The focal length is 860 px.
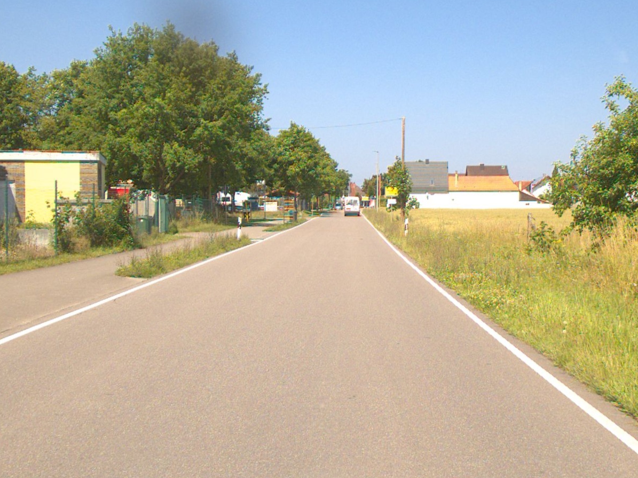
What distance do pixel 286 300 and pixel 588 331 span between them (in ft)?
20.8

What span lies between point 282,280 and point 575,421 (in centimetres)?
1217

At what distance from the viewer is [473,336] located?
414 inches

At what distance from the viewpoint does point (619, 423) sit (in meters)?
6.24

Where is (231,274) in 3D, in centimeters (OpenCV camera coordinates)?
(-197, 76, 1968)

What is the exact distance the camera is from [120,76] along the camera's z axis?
60.2m

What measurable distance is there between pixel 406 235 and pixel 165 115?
2613 cm

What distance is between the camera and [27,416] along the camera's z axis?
6.43 meters

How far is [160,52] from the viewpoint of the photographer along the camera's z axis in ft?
196

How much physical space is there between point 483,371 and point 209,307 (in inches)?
236

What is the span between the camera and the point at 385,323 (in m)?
11.7

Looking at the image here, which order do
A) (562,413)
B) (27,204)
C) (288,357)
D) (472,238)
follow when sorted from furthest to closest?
1. (27,204)
2. (472,238)
3. (288,357)
4. (562,413)

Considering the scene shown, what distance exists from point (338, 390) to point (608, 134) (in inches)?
512

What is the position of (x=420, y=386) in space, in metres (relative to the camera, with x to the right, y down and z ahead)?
(0.88, 1.22, 7.51)

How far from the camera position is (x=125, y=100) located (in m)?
59.4

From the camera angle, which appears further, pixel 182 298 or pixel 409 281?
pixel 409 281

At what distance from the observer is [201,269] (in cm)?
2121

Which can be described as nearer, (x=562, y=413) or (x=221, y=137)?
(x=562, y=413)

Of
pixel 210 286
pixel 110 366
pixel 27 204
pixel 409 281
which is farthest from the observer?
pixel 27 204

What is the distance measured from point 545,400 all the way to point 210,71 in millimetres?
57124

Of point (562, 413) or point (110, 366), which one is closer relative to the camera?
point (562, 413)

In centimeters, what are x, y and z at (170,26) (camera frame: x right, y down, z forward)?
(-1054, -1435, 6106)

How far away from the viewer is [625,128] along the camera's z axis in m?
18.1
